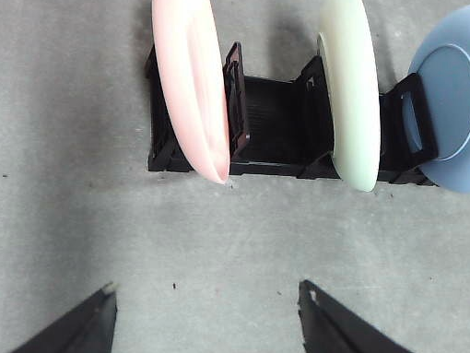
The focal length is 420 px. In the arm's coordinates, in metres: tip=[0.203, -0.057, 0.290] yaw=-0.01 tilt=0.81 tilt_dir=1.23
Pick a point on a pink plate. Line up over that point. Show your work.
Pink plate: at (189, 69)
Where the gripper would land: (108, 346)
Error right in the picture ~ 0.019 m
Error up in the picture ~ 0.166 m
Picture right, in the arm's axes = (cos(yaw), sin(yaw)) = (cos(-0.01), sin(-0.01)) = (1.000, -0.010)
Picture up, in the arm's axes = (-sin(yaw), cos(yaw)) = (0.010, 1.000)
Move = error right * picture right + error up * picture up = 0.019 * (1.000, -0.010) + 0.166 * (0.010, 1.000) = (0.021, 0.166) m
Target = tip + move = (0.203, -0.057) + (0.021, 0.166) = (0.224, 0.109) m
Distance to move = sqrt(0.021**2 + 0.166**2) = 0.167 m
Lined up to begin with (within 0.02 m)? 0.167 >= 0.02, so no
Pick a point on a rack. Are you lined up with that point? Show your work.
Rack: at (271, 131)
Where the gripper would land: (108, 346)
Error right in the picture ~ 0.156 m
Error up in the picture ~ 0.228 m
Picture right, in the arm's axes = (cos(yaw), sin(yaw)) = (cos(-0.01), sin(-0.01)) = (1.000, -0.010)
Picture up, in the arm's axes = (-sin(yaw), cos(yaw)) = (0.010, 1.000)
Move = error right * picture right + error up * picture up = 0.156 * (1.000, -0.010) + 0.228 * (0.010, 1.000) = (0.158, 0.226) m
Target = tip + move = (0.203, -0.057) + (0.158, 0.226) = (0.361, 0.169) m
Distance to move = sqrt(0.158**2 + 0.226**2) = 0.276 m
Lined up (within 0.02 m)? 0.276 >= 0.02, so no
